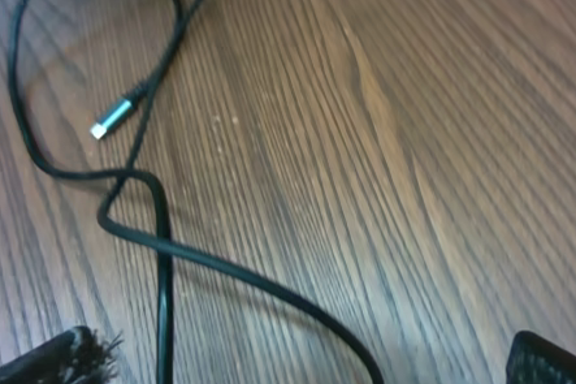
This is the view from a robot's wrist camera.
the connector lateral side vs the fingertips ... left
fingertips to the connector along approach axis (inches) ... 6.6
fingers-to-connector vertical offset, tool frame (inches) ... 0.6 up
